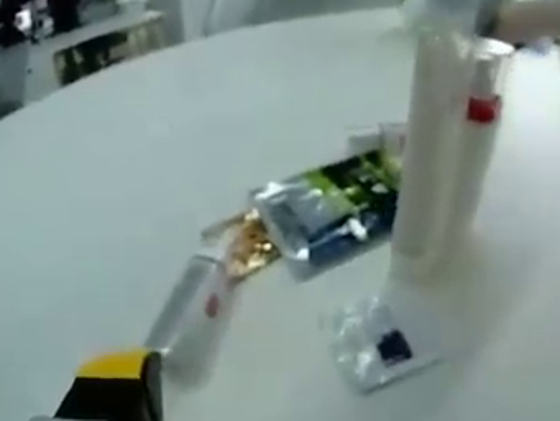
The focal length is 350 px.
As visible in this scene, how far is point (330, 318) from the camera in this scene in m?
0.235

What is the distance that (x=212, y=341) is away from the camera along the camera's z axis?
23.1cm

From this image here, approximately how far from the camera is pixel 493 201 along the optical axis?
30.3 cm

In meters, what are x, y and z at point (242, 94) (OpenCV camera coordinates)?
(-0.071, -0.194, 0.573)

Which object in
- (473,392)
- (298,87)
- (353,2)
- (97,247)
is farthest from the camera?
(353,2)

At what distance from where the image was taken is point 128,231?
330mm

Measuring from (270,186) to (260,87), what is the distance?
30.0 centimetres

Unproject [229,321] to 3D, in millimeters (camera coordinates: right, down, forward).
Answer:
(-39, 79, 243)

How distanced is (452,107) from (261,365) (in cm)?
19.5

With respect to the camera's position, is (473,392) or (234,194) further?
(234,194)

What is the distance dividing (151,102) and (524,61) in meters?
0.936

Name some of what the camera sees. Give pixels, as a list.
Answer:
- small clear packet [375,342]

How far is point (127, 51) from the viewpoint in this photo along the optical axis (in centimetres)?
291.0

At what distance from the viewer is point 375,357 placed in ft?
0.667

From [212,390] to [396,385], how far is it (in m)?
0.116

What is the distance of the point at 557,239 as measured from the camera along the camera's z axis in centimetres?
24.9

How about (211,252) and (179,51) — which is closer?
(211,252)

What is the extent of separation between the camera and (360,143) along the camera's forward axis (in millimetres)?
382
